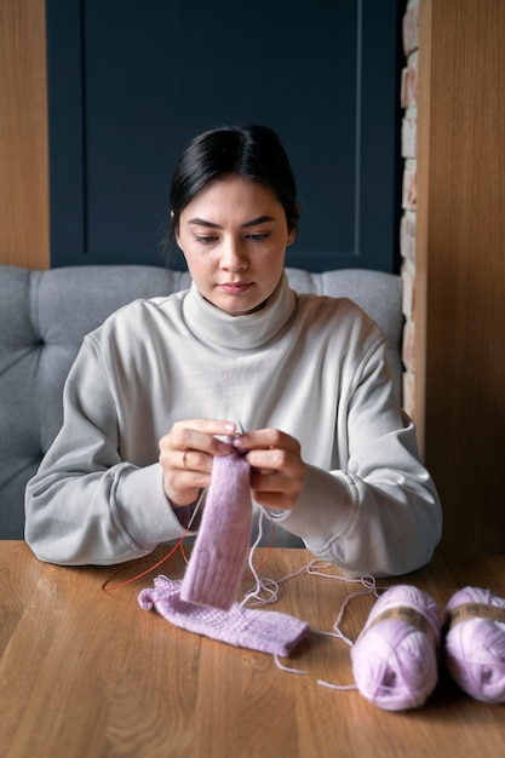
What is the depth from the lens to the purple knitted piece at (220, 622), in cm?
118.2
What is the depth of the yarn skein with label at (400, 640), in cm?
100.6
